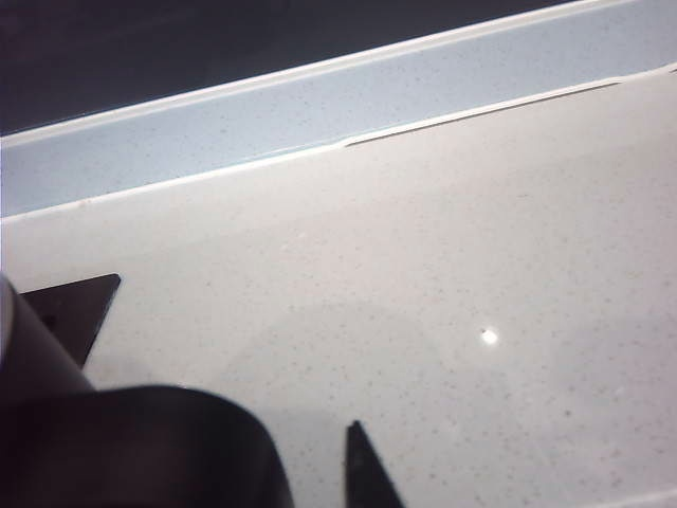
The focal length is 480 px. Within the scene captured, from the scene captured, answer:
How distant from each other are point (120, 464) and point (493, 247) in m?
0.179

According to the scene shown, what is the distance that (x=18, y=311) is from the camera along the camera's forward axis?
0.074 m

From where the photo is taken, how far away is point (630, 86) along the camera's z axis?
13.00 inches

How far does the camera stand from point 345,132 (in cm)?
34.2

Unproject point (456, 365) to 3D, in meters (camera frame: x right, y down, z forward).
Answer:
(0.041, 0.041, 0.177)

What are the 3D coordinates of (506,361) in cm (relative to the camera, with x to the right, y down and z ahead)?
(5.8, 3.9, 17.4)

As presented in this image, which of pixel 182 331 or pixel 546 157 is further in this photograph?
pixel 546 157

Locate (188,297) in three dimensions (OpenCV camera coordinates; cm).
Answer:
(-7.8, 2.3, 24.0)

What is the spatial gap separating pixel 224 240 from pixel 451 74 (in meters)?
0.187

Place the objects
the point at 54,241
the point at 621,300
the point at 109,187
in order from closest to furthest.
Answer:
1. the point at 621,300
2. the point at 54,241
3. the point at 109,187

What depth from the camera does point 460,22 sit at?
0.324 m

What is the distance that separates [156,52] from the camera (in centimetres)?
31.8

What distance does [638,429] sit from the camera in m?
0.146

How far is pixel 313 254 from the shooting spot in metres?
0.248

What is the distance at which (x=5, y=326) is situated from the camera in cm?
7.0

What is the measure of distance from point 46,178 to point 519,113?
0.334m

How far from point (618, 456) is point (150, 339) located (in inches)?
7.40

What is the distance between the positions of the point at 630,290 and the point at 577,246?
3.3cm

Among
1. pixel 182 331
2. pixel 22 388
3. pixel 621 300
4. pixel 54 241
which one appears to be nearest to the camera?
pixel 22 388

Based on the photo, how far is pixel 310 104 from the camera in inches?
12.93

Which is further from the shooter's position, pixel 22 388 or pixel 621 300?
pixel 621 300

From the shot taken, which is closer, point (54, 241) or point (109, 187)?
point (54, 241)

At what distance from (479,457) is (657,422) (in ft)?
0.179
